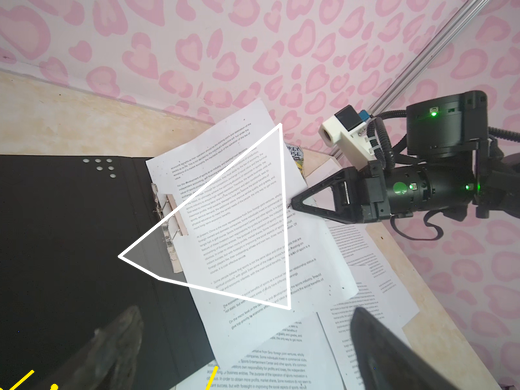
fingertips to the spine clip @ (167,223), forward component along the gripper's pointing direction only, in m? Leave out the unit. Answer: 0.207
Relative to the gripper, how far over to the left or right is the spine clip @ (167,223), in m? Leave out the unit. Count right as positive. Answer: -0.106
